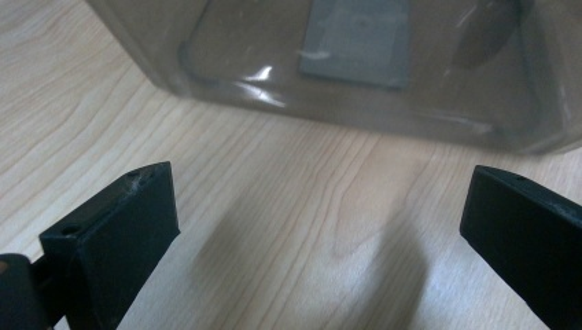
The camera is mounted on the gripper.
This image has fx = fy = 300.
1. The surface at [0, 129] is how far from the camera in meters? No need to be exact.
about 0.13 m
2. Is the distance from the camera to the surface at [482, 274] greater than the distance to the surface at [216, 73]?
no
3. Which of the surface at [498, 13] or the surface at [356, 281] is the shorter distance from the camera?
the surface at [356, 281]
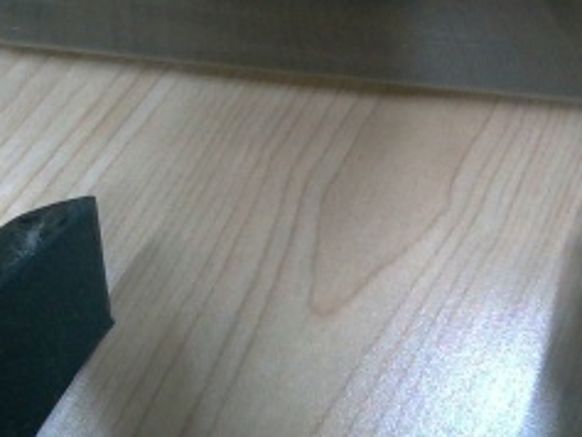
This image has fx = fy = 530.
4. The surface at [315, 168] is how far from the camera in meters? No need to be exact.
about 0.11 m
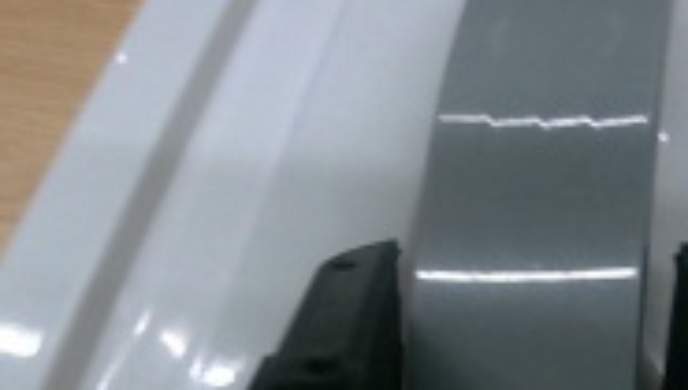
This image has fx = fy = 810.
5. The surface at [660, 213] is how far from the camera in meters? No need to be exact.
about 0.13 m
